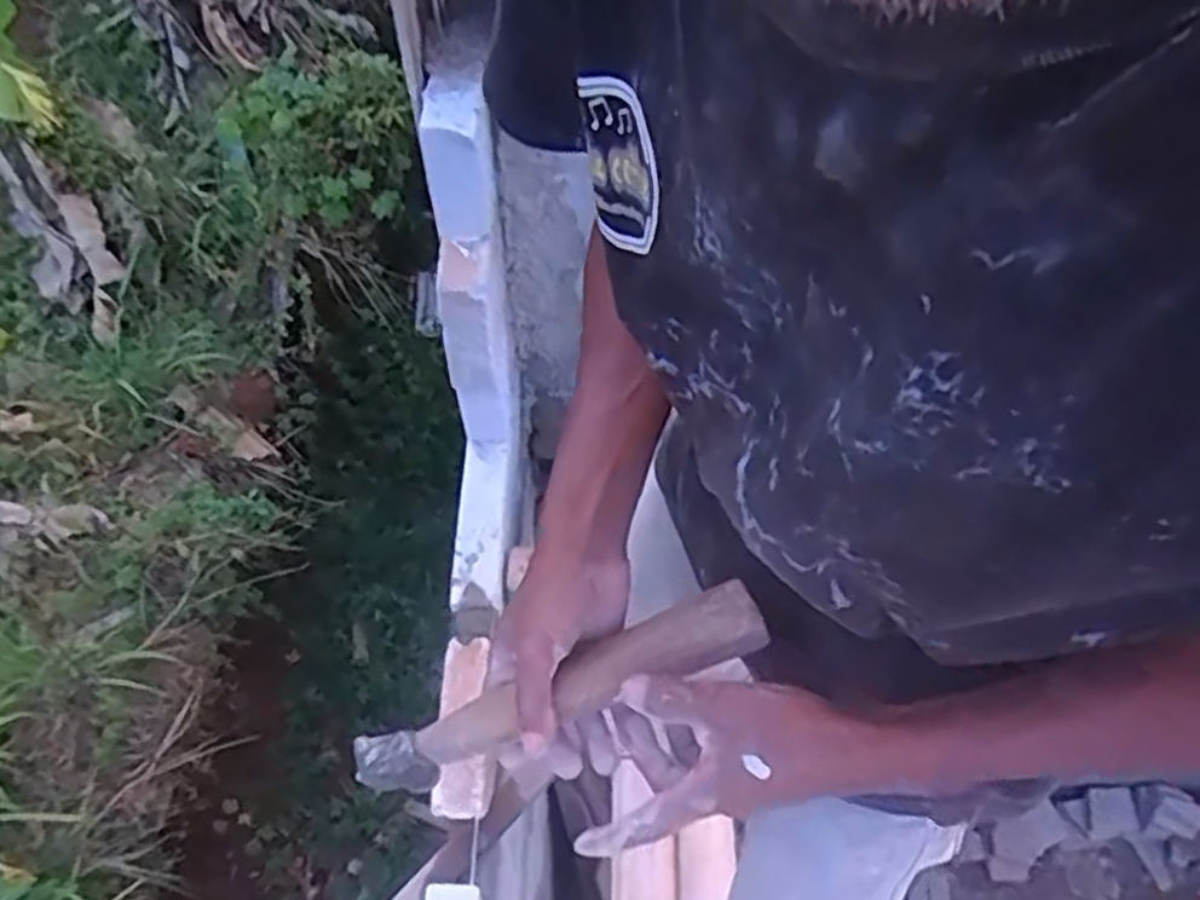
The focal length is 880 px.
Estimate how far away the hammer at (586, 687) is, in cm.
52.0
